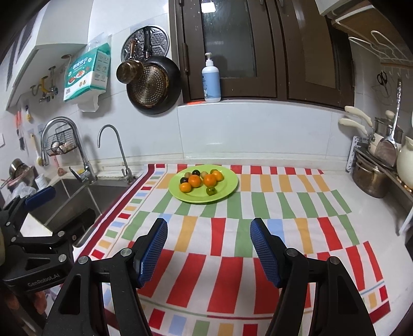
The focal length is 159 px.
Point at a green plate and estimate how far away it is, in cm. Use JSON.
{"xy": [227, 191], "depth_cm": 44.9}
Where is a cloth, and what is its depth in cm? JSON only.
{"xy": [277, 226], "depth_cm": 33.5}
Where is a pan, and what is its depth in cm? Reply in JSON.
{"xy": [152, 88], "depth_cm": 45.6}
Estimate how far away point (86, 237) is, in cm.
32.6
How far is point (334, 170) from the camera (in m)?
0.52
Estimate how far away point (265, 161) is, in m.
0.57
